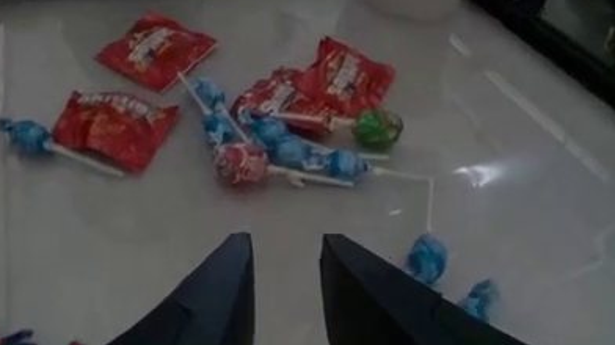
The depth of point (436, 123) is 39.9 centimeters.
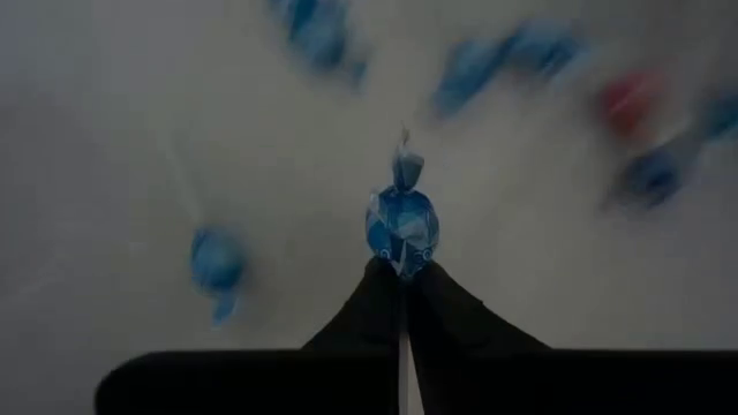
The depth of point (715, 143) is 20.1 centimeters.
